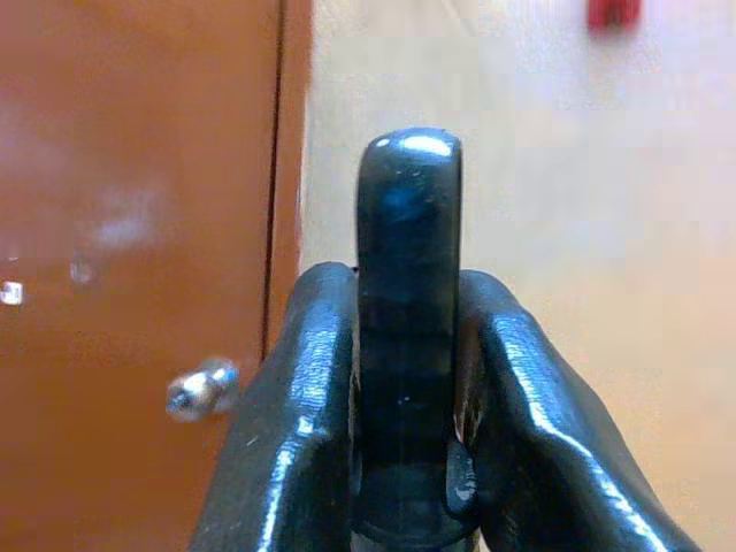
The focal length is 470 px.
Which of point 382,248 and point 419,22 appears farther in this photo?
point 419,22

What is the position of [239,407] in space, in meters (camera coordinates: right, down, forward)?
(-0.017, 0.018, 0.062)

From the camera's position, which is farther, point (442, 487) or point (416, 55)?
point (416, 55)

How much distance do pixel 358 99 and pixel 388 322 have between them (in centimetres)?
51.0

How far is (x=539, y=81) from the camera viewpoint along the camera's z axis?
483 mm

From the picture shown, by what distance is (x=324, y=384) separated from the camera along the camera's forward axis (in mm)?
62

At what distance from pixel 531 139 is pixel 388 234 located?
1.510ft

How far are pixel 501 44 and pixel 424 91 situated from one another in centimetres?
9.3

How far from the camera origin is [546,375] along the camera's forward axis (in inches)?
2.44

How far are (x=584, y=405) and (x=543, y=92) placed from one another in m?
0.49

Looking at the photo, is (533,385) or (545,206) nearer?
(533,385)

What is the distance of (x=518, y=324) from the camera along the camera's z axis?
0.07 metres

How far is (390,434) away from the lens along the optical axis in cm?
7.3

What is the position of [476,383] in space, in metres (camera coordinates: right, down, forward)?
(0.016, 0.017, 0.071)

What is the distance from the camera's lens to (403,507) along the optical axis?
7.3cm

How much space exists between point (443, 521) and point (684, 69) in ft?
1.72

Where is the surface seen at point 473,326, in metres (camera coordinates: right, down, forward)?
(0.017, 0.009, 0.075)

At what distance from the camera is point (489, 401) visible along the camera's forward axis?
66 millimetres

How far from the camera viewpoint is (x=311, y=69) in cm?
51.6

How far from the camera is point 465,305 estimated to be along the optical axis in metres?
0.08
